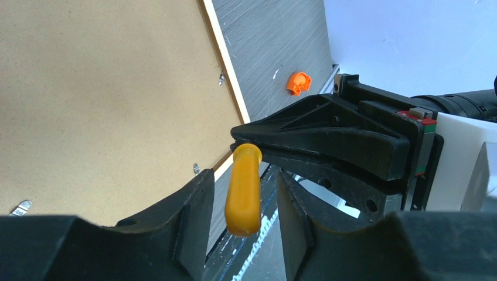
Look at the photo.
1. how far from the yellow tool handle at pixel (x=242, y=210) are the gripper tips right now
4.0 centimetres, roughly.
